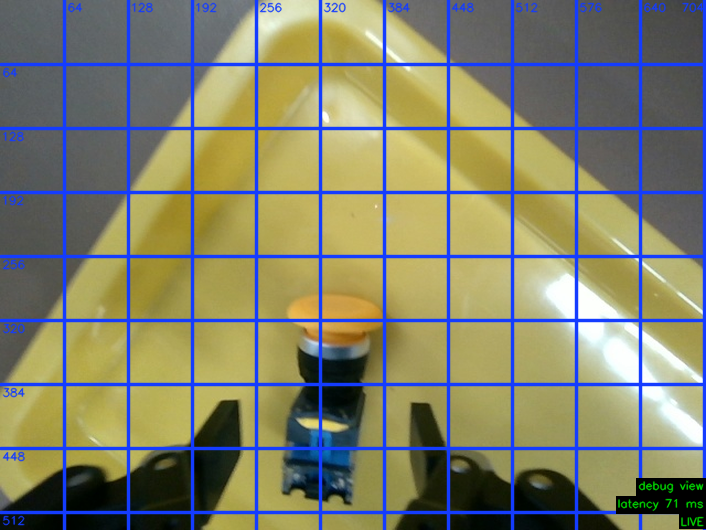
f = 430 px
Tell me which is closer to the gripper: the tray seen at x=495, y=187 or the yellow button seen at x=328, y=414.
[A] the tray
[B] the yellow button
B
